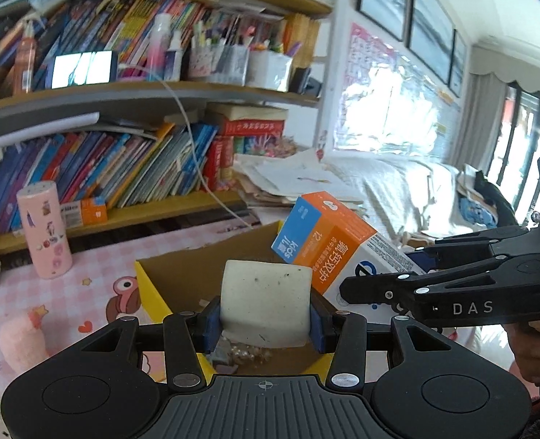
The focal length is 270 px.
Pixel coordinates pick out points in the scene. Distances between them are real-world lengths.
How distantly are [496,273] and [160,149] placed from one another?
65.2cm

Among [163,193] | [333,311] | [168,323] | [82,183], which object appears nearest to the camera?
[168,323]

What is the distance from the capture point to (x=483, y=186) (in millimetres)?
2286

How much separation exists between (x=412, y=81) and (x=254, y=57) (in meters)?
1.557

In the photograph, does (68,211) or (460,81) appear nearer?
(68,211)

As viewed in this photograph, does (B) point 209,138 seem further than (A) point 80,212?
Yes

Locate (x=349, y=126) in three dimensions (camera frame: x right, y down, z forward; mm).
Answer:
(419, -498, 1337)

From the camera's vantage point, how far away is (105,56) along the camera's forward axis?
402 mm

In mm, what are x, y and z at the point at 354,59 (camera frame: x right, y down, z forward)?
(424, -813, 1152)

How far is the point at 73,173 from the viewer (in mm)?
477

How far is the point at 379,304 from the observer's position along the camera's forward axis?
153mm

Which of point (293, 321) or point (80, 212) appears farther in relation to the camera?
point (80, 212)

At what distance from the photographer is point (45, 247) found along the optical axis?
352mm

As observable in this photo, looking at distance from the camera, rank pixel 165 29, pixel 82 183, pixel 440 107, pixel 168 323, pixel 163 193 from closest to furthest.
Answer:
pixel 168 323 → pixel 165 29 → pixel 82 183 → pixel 163 193 → pixel 440 107

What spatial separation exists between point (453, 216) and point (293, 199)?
2.212m

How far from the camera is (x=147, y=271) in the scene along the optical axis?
30.5 centimetres

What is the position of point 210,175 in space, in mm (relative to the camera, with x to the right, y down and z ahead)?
(-160, -121, 718)

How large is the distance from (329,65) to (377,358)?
733 millimetres

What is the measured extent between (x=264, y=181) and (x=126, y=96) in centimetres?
38.2

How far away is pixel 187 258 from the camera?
34.1cm

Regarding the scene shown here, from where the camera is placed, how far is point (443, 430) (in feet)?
0.112

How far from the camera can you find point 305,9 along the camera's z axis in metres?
0.612

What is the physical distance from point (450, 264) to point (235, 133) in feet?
2.146
